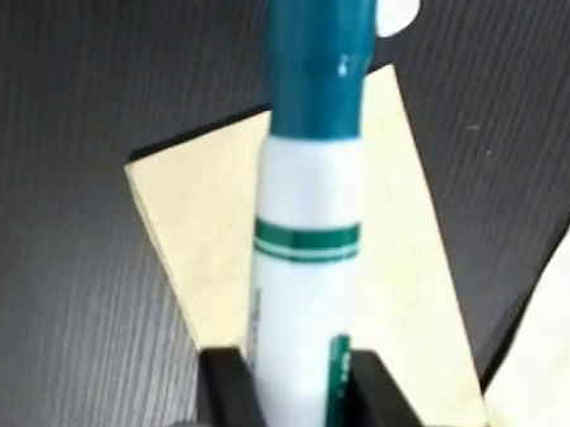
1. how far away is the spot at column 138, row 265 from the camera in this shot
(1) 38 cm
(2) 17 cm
1
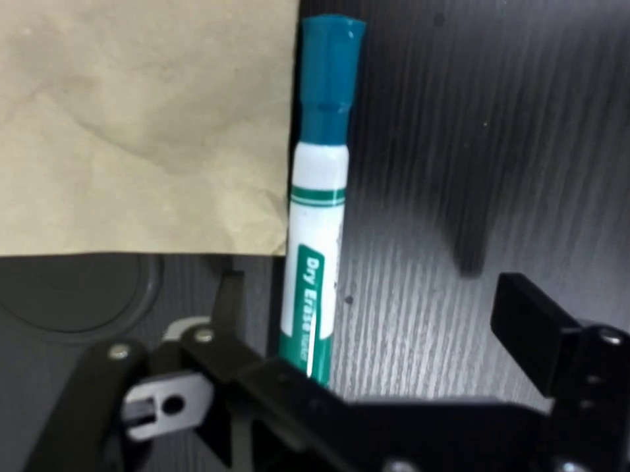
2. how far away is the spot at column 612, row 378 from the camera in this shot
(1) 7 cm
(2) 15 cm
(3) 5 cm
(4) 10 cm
4
